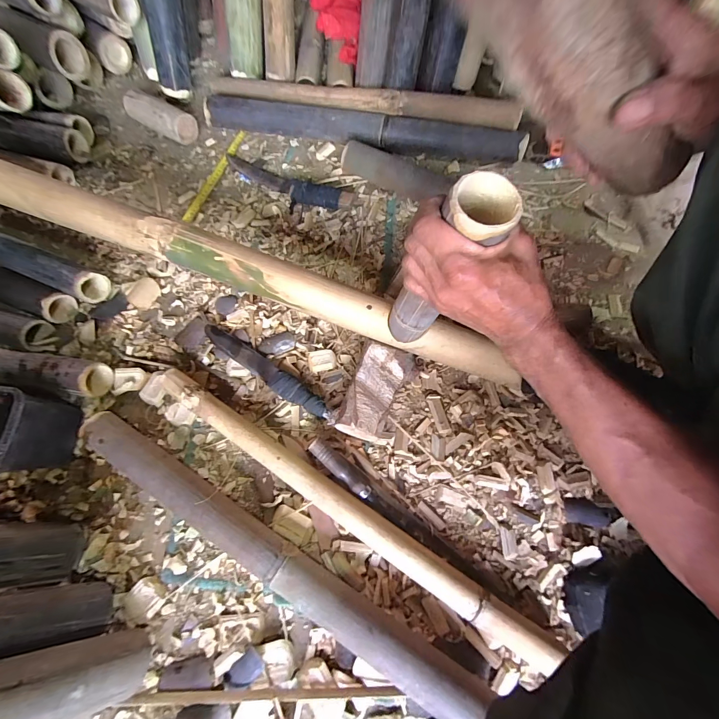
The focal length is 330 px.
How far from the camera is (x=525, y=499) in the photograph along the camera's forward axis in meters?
0.486

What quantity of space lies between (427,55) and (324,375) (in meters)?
0.636

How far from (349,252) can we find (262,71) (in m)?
0.493

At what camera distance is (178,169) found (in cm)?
70.4

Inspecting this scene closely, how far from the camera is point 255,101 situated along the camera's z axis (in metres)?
0.693

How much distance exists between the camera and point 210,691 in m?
0.423

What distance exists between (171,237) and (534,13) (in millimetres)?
474

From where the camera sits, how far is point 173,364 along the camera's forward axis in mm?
574

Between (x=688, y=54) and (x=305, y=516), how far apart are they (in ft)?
1.897

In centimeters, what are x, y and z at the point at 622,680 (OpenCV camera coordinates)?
(19.0, 23.2, 24.1)

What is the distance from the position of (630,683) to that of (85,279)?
801 millimetres

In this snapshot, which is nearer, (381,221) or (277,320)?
(277,320)

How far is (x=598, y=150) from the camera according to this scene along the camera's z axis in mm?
253

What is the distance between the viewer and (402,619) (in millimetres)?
444

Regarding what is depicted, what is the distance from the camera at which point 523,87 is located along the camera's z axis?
0.731ft

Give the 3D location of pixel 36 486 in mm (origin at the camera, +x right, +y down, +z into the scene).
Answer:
(-495, 195, 512)

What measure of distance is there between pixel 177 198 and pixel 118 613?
71.1cm

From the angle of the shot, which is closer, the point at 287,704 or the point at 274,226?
the point at 287,704

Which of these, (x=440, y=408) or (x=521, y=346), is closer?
(x=521, y=346)

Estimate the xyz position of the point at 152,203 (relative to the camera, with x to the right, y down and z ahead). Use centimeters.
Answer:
(-41.7, -31.5, 67.5)

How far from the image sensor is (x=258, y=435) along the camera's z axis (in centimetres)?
49.7

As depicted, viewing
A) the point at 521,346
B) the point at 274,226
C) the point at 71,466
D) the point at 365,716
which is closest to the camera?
the point at 521,346

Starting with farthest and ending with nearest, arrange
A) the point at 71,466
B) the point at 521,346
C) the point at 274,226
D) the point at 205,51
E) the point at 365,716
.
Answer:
the point at 205,51 → the point at 274,226 → the point at 71,466 → the point at 365,716 → the point at 521,346
